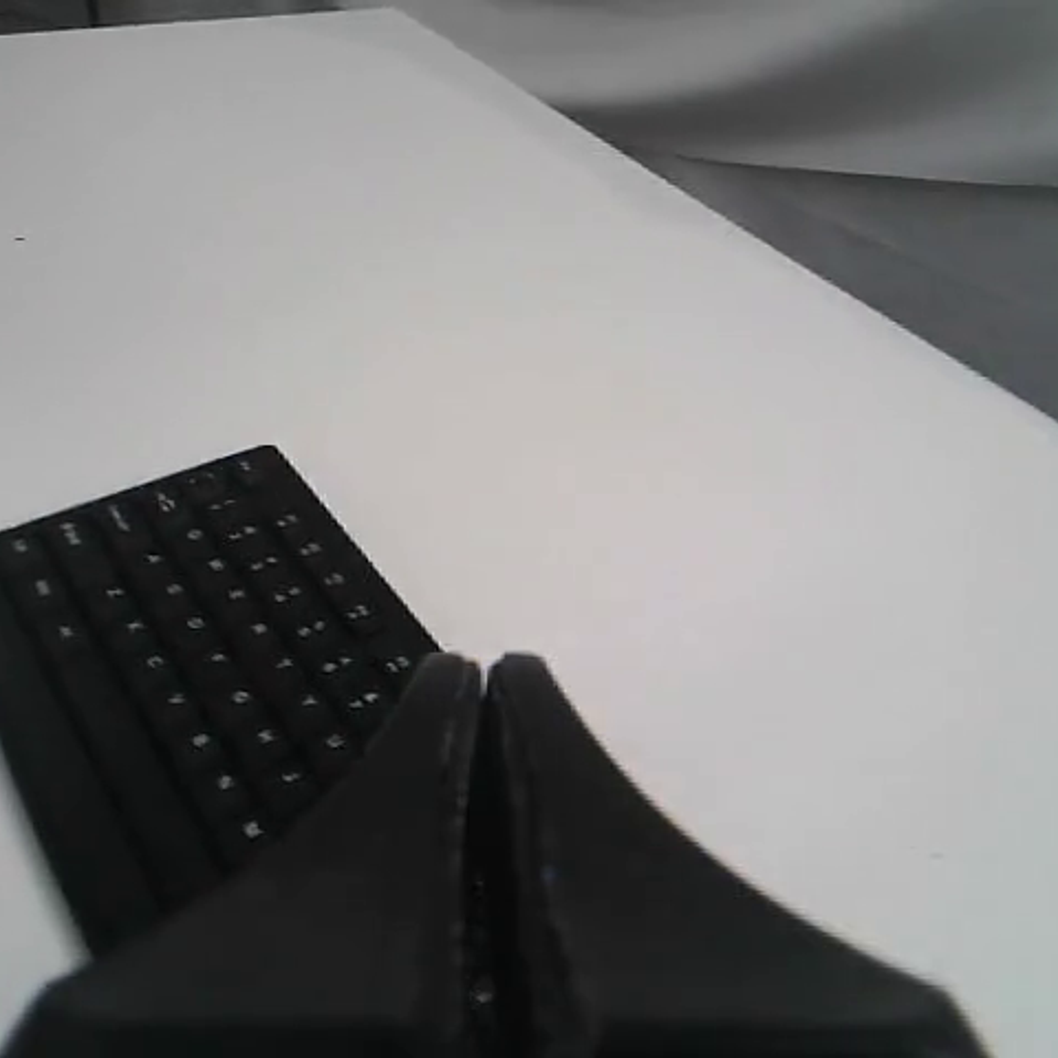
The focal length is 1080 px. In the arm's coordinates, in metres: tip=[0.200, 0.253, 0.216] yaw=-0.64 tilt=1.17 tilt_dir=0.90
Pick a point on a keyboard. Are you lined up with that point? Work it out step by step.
Keyboard: pixel (186, 640)
Spot straight below the gripper: below the image
Offset right in the image ~ -0.081 m
Offset up in the image ~ 0.185 m
Image right, in the arm's axes = (cos(yaw), sin(yaw)) = (cos(-0.64), sin(-0.64)) = (0.802, -0.597)
Image up, in the arm's axes = (-sin(yaw), cos(yaw)) = (0.597, 0.802)
Move = offset right * image right + offset up * image up = -0.081 * (0.802, -0.597) + 0.185 * (0.597, 0.802) = (0.045, 0.197) m
Target = tip + move = (0.200, 0.253) + (0.045, 0.197) = (0.245, 0.450) m
Distance to move = sqrt(0.045**2 + 0.197**2) = 0.202 m
Lined up (within 0.02 m)? 0.202 >= 0.02, so no
